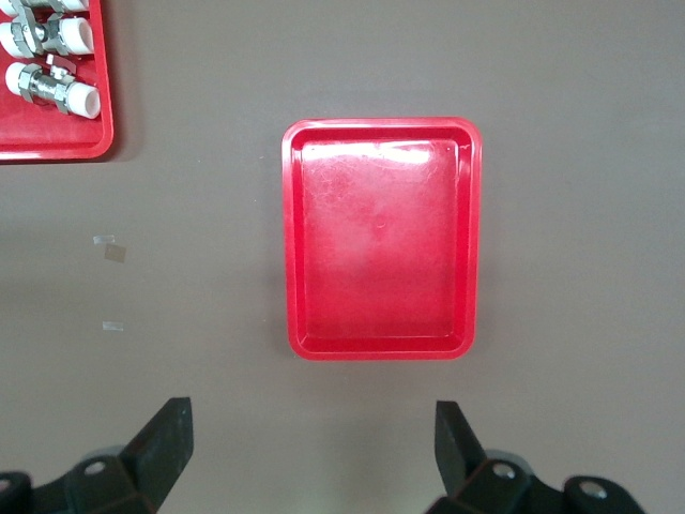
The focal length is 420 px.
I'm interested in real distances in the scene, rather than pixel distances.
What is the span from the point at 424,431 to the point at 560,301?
28.4 cm

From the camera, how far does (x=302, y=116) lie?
0.567 meters

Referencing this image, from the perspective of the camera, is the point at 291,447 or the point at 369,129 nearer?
the point at 369,129

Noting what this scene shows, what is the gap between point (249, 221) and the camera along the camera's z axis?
0.592 metres

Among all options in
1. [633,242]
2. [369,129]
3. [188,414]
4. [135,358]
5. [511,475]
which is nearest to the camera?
[511,475]

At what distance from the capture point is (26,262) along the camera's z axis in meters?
0.606

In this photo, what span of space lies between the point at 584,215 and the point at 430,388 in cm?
33.6

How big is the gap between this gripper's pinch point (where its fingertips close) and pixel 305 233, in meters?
0.441

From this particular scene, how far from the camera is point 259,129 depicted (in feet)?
1.873

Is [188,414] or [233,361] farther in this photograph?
[233,361]

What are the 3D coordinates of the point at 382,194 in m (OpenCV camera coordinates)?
(0.052, -0.090, 0.581)

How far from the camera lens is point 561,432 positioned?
0.640 metres

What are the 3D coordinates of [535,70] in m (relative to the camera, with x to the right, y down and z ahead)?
(0.257, -0.254, 0.554)

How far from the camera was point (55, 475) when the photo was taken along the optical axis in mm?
662

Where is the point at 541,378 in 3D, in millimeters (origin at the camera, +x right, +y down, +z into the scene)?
(298, 182, 626)

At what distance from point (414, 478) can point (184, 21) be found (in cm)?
75.0

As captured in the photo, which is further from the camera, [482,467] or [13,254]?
[13,254]

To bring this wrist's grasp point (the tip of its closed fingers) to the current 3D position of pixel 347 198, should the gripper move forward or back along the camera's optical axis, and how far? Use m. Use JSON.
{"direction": "forward", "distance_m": 0.419}

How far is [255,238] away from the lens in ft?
1.955

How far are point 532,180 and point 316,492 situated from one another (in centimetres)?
58.2

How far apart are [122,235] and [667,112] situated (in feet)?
2.562

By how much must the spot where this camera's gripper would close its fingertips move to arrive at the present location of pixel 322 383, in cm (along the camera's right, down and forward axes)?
(-2.3, 13.1, 46.8)

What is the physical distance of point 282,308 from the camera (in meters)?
0.613

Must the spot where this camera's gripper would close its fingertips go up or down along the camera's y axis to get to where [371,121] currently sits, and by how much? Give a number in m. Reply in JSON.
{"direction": "up", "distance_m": 0.237}

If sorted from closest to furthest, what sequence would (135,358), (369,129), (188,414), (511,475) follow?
1. (511,475)
2. (188,414)
3. (369,129)
4. (135,358)

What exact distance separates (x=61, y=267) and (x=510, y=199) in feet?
2.160

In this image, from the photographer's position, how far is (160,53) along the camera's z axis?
1.822 ft
